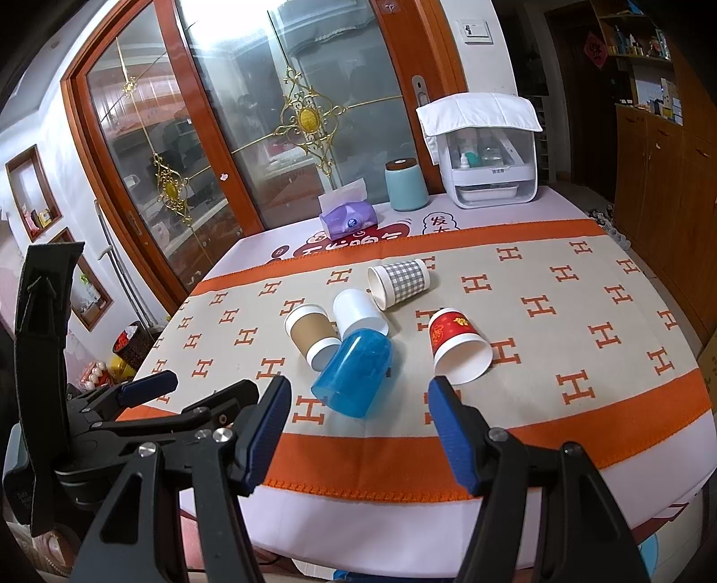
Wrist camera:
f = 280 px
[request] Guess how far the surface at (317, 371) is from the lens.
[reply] 0.395m
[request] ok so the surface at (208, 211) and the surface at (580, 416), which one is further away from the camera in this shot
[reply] the surface at (208, 211)
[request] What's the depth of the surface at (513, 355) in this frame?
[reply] 0.317m
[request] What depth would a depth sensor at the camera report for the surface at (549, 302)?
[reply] 0.356m
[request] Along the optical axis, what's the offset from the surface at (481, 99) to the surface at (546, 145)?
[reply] 1.597m
